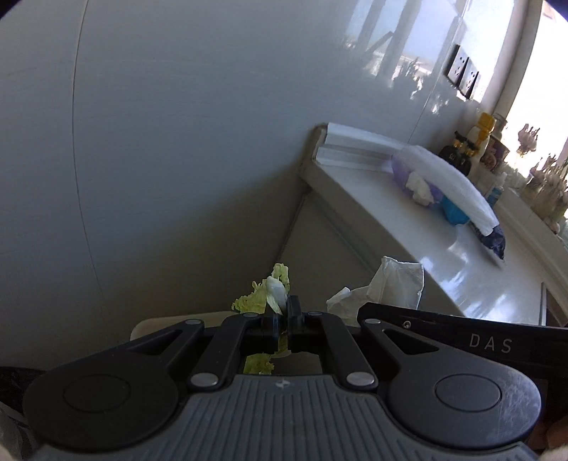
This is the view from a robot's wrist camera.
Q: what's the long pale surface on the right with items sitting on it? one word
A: Counter
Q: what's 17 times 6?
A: 17 times 6 is 102.
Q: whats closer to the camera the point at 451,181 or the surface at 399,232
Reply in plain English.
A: Measured from the camera, the closer of the point at 451,181 and the surface at 399,232 is the surface at 399,232.
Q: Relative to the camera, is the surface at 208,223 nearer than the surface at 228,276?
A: Yes.
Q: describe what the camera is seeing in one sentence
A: A black gripper is in the foreground holding something pale green and white, with a glossy grey panel on the left and a white counter with bottles and other items on the right.
